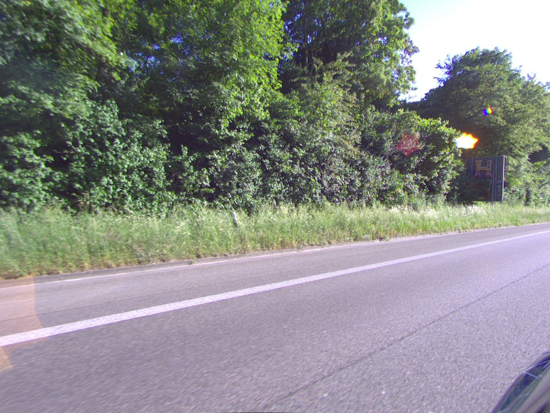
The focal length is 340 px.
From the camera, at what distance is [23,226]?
7848mm

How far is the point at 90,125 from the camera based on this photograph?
10.00 metres

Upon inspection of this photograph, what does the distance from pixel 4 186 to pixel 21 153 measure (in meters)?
0.96

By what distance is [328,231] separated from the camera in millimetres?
12542

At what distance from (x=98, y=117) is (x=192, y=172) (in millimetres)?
3856

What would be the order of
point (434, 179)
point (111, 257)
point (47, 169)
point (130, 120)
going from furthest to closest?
point (434, 179), point (47, 169), point (130, 120), point (111, 257)

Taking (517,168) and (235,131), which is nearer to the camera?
(235,131)

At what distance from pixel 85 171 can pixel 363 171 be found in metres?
14.6

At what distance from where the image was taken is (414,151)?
75.7 ft

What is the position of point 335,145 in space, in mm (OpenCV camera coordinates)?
(3289, -3247, 18877)

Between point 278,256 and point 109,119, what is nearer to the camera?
point 278,256

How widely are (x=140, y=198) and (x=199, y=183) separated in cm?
269

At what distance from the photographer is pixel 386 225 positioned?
1510cm

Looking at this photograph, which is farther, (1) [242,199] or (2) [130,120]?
(1) [242,199]

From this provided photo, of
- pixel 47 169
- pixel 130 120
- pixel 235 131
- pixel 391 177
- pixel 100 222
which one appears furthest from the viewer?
pixel 391 177

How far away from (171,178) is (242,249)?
14.9ft

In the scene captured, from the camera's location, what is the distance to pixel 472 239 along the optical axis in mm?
15469

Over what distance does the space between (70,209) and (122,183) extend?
1674mm

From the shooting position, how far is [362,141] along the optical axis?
1966 centimetres

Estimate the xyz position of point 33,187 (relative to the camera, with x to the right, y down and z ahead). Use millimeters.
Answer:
(-6710, -511, 9155)

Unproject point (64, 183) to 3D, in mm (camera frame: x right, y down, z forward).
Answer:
(-6307, -654, 9948)

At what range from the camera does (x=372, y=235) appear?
14.2m

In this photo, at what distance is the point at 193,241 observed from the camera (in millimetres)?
9087
